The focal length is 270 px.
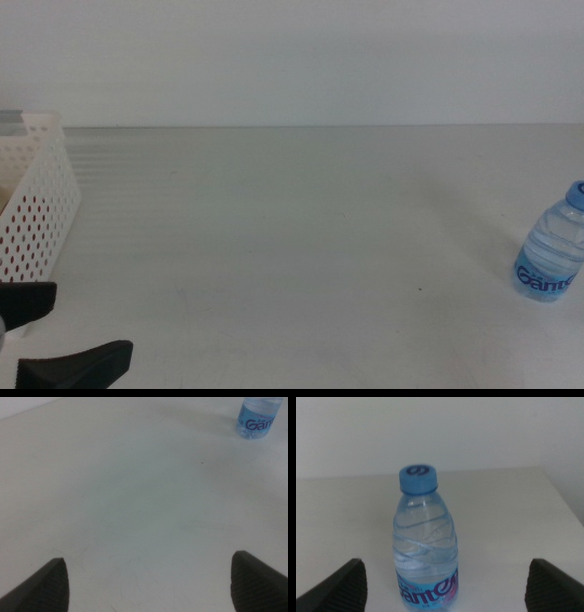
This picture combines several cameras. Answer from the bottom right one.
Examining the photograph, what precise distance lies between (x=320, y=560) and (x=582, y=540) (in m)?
0.36

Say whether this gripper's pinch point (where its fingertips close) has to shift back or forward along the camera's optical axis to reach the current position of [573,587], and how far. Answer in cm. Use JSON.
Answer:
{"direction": "back", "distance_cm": 2.9}

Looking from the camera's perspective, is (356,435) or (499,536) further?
(356,435)

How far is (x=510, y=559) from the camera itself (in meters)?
0.36

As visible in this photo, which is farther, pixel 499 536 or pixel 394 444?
pixel 394 444

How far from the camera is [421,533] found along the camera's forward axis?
22.4 centimetres

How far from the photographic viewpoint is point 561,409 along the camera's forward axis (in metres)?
0.52

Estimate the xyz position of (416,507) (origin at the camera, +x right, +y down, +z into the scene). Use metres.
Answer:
(-0.019, 0.002, 0.214)

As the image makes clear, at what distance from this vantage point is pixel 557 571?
0.338 ft

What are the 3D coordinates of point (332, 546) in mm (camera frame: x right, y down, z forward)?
(-157, 61, 394)

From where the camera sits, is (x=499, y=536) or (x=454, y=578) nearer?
(x=454, y=578)

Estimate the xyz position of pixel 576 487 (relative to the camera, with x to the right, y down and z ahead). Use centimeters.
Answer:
(30.2, -3.8, 61.2)

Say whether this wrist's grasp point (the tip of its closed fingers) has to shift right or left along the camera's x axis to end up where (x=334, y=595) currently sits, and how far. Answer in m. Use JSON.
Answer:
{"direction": "left", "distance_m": 0.037}

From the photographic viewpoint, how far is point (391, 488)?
537 mm

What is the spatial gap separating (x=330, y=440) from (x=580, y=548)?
0.48m

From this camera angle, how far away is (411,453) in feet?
1.85

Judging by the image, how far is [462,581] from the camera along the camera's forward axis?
32.7 cm

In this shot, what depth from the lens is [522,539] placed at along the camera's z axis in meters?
0.39

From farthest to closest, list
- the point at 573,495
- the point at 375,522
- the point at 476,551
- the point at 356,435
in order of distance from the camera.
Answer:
the point at 573,495 > the point at 356,435 > the point at 375,522 > the point at 476,551

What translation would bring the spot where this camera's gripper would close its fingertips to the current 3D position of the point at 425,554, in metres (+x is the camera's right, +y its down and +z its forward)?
(-0.016, 0.012, 0.113)

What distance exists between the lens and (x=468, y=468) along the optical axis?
1.921 ft

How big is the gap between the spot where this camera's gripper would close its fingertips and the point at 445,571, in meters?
0.13

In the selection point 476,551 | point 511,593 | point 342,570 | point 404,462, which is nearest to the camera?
point 342,570

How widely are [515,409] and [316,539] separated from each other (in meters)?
0.42

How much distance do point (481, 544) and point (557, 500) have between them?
7.11 inches

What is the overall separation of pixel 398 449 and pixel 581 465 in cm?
38.5

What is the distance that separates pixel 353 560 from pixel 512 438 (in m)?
0.50
